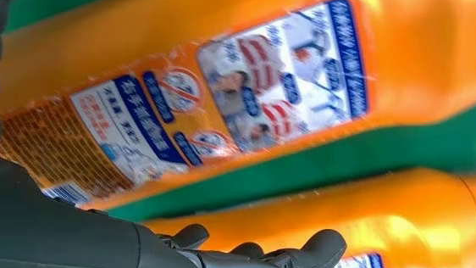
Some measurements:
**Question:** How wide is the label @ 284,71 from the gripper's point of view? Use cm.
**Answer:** Maybe 5.7 centimetres.

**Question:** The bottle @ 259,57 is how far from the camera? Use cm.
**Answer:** 13.3 centimetres or so.

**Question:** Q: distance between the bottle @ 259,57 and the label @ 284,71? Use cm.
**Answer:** The distance is about 1.1 centimetres.

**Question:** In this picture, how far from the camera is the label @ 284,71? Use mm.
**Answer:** 137 millimetres from the camera.

